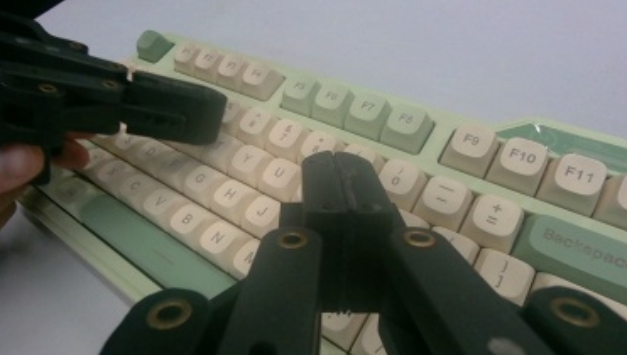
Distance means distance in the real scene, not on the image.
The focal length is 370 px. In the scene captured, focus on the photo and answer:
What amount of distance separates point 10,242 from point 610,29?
1.226ft

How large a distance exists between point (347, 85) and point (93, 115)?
11.0cm

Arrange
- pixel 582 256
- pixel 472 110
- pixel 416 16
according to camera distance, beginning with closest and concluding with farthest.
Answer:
pixel 582 256
pixel 472 110
pixel 416 16

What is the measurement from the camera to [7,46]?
5.33 inches

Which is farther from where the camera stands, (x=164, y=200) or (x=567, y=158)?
(x=164, y=200)

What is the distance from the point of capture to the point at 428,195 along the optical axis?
140 mm

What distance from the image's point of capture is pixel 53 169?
192 millimetres

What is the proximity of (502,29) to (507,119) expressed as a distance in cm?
8.0

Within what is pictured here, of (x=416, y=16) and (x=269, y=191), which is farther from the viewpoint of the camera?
(x=416, y=16)

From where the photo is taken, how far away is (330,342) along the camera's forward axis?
122mm

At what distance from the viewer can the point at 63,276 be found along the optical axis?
0.18m

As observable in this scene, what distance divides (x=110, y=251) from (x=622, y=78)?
27.7 centimetres

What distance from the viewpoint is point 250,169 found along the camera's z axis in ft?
0.55

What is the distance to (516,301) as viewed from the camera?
4.59 inches

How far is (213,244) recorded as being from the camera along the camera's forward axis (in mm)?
148

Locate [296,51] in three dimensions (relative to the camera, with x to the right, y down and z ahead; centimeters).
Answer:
(-1.2, -9.1, 26.9)

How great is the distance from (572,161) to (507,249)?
0.130 feet

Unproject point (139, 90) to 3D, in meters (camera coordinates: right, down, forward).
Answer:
(-0.070, -0.035, 0.147)

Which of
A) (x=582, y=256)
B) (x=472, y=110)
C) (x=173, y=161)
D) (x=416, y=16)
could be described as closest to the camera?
(x=582, y=256)

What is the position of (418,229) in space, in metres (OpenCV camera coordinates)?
(0.022, 0.011, 0.078)

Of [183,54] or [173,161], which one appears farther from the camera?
[183,54]

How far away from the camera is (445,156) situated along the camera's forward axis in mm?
152
